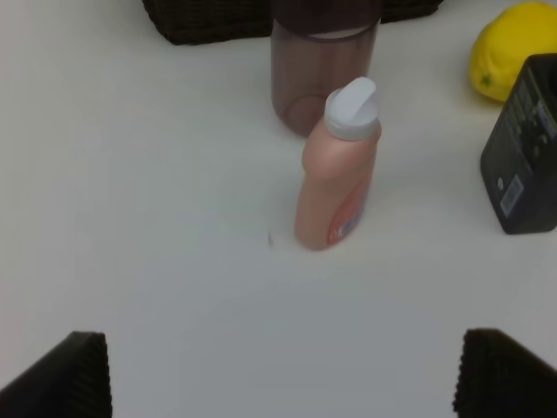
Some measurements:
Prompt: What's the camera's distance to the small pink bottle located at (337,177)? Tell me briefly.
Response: The depth is 12.1 inches.

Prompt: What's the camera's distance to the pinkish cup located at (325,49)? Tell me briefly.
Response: The depth is 13.2 inches.

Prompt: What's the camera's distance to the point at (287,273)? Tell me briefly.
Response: The depth is 13.7 inches.

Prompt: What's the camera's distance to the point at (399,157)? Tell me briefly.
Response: The depth is 15.7 inches.

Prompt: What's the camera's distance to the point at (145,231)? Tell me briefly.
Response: The depth is 14.1 inches.

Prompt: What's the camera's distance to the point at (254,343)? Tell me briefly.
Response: The depth is 12.8 inches.

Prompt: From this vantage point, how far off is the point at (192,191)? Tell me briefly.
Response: Approximately 14.8 inches.

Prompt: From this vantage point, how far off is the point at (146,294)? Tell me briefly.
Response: I'd estimate 13.2 inches.

